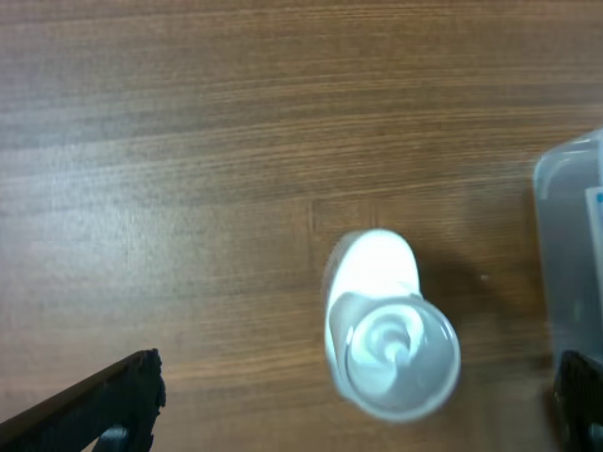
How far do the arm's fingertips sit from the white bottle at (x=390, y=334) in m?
0.012 m.
